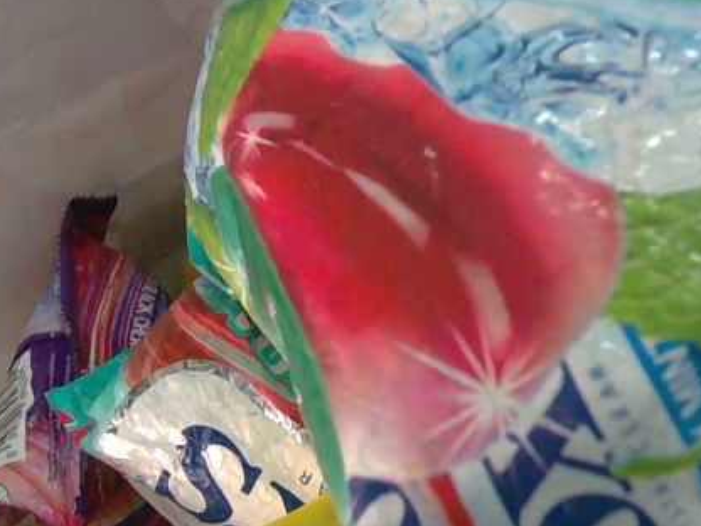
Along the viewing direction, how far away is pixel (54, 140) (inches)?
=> approx. 7.6 inches
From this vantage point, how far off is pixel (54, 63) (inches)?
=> approx. 6.7 inches
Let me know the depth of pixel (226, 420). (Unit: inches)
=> approx. 4.5 inches
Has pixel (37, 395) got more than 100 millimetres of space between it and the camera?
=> yes
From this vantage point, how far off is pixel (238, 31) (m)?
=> approx. 0.070 metres
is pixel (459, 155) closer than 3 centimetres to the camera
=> no
